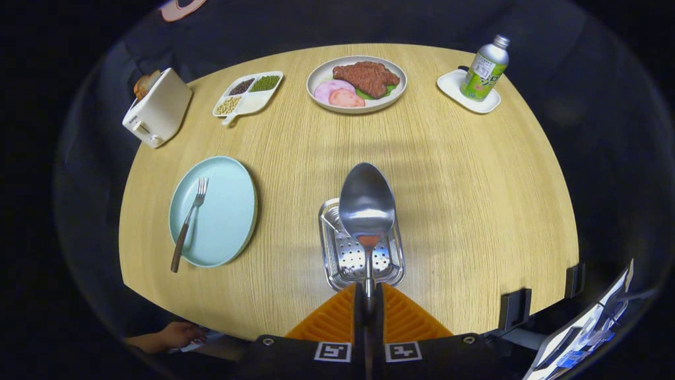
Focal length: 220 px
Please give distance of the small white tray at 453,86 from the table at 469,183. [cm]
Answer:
Roughly 25.0 cm in a straight line.
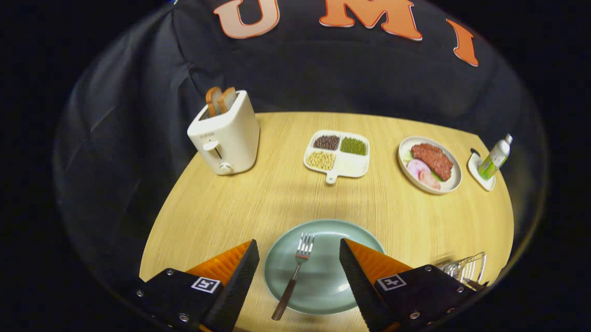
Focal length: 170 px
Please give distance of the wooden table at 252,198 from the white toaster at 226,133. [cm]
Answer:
Roughly 17.1 cm in a straight line.
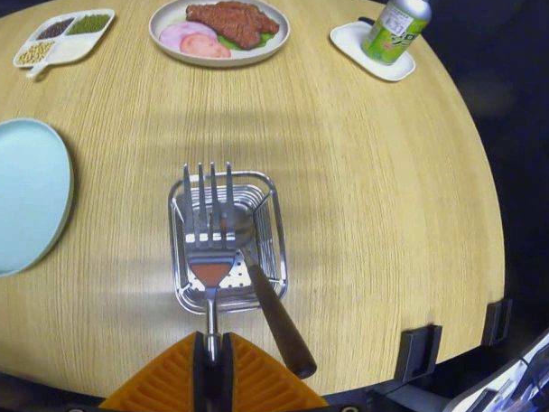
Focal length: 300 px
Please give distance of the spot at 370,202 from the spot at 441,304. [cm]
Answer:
Roughly 18.6 cm in a straight line.
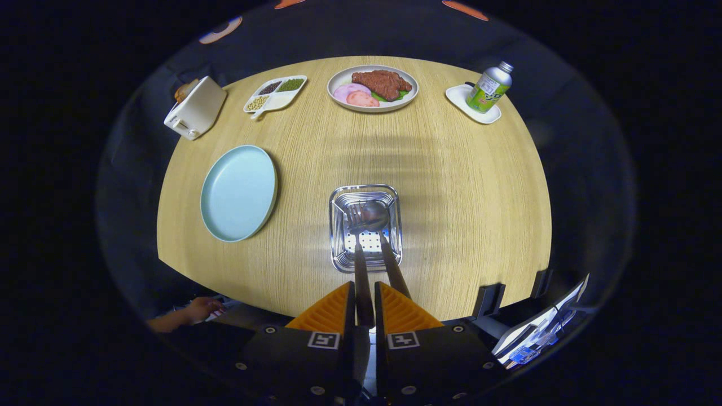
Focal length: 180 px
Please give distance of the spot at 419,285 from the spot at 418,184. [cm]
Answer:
Roughly 19.4 cm in a straight line.
